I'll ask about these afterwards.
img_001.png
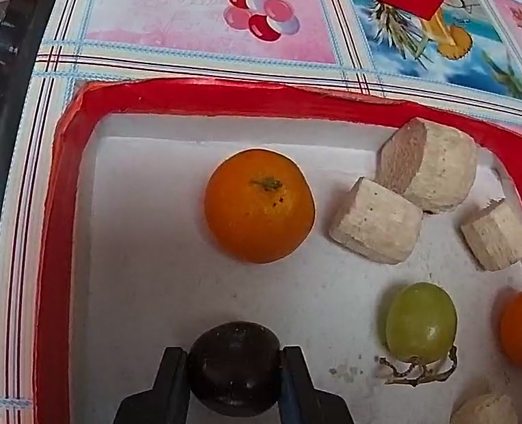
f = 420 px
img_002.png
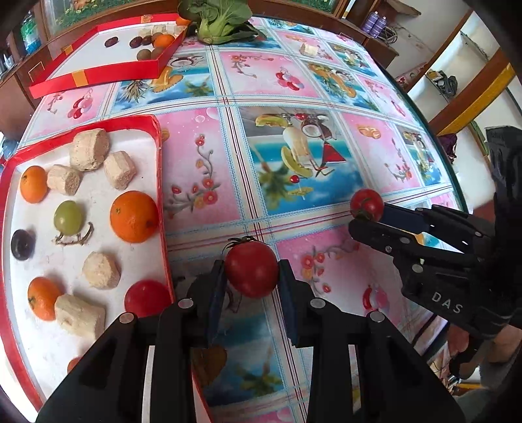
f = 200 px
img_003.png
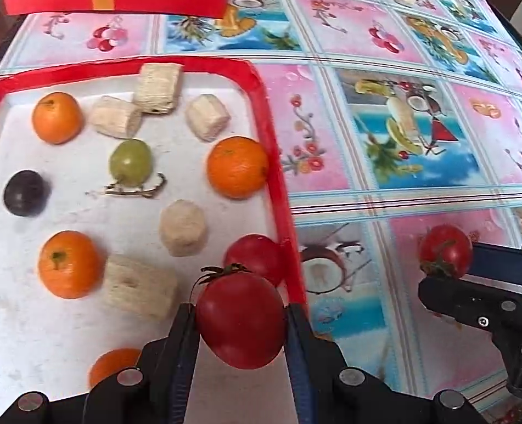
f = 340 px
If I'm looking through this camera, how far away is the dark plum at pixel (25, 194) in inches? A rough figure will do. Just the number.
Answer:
6
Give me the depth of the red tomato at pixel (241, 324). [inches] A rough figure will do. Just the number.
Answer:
4
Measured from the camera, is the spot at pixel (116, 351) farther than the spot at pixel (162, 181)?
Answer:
No
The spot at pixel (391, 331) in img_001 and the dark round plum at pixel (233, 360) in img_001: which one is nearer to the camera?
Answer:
dark round plum at pixel (233, 360) in img_001
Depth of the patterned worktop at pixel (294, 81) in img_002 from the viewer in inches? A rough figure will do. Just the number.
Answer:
9
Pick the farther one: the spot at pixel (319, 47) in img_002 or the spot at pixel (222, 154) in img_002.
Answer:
spot at pixel (319, 47) in img_002
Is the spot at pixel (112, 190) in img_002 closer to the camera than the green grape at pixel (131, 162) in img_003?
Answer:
Yes
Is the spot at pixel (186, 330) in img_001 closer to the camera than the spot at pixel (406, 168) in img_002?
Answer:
Yes
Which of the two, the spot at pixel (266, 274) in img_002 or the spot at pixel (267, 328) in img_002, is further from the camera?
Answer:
spot at pixel (267, 328) in img_002
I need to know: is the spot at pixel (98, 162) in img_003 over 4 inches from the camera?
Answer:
Yes
